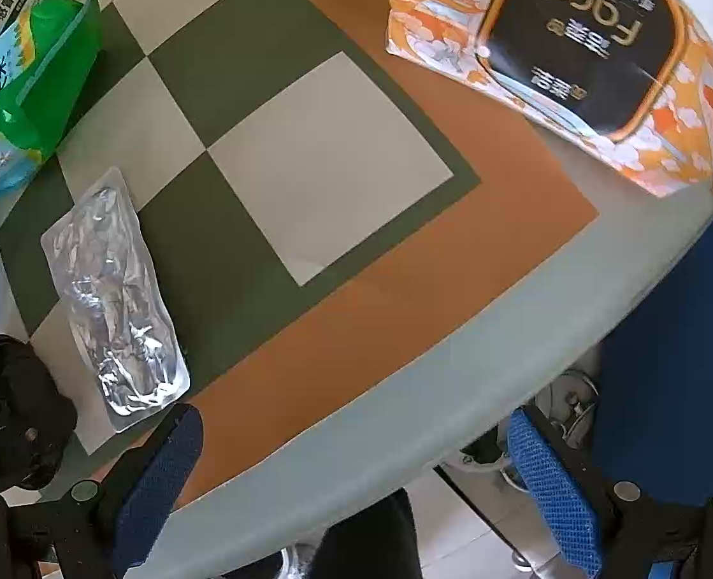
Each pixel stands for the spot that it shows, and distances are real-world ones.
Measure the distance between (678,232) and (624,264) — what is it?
4.2cm

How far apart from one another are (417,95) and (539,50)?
0.060 metres

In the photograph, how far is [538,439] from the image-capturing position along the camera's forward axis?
0.289ft

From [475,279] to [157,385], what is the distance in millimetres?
148

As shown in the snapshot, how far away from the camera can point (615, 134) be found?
118 millimetres

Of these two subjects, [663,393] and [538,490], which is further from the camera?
[663,393]

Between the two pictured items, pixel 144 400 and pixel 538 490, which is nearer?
pixel 538 490

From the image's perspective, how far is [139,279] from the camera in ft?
0.539

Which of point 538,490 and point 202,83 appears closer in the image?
point 538,490

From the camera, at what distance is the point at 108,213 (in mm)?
170

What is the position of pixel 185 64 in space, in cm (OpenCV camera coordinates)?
(-9.0, -12.0, 16.9)

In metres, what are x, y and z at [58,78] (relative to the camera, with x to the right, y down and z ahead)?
(-0.151, -0.110, 0.135)

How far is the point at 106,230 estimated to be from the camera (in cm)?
16.9

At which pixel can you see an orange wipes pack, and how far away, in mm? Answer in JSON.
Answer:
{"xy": [568, 37], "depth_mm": 102}

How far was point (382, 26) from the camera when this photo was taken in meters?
0.158

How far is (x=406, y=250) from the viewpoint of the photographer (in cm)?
15.5

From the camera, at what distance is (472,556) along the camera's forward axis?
831mm

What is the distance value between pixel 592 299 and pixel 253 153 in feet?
0.531
